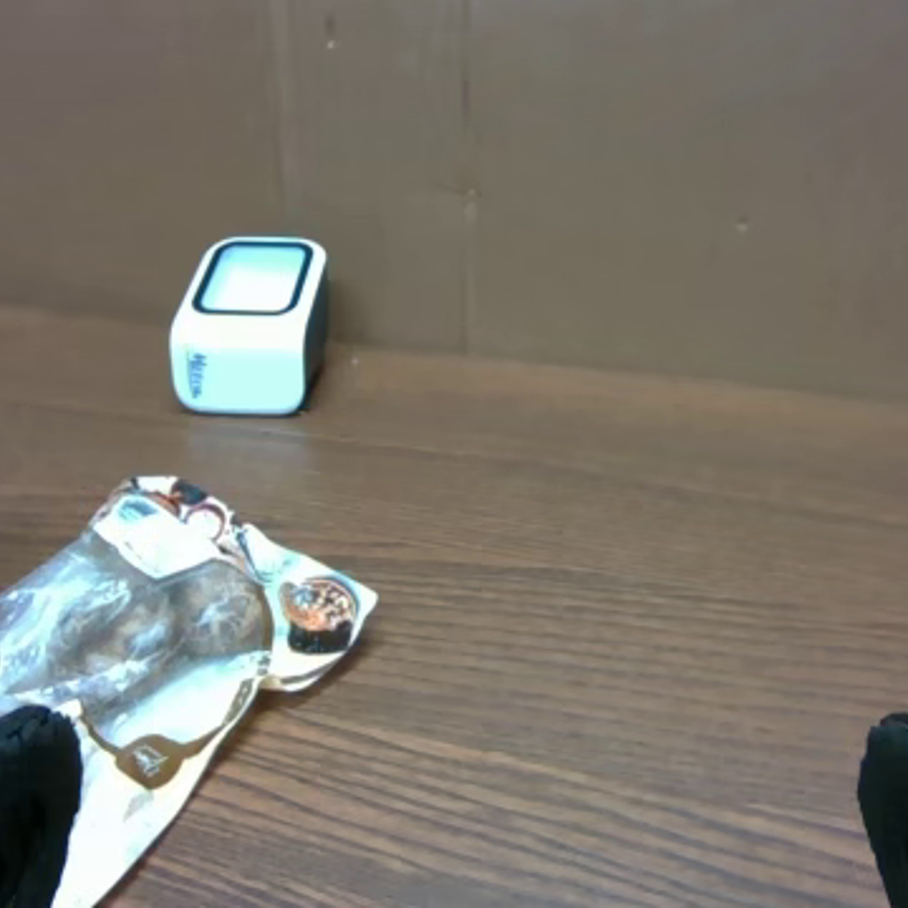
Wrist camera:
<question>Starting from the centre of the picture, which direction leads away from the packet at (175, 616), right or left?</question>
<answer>right</answer>
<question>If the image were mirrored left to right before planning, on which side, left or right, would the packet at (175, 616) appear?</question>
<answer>right</answer>
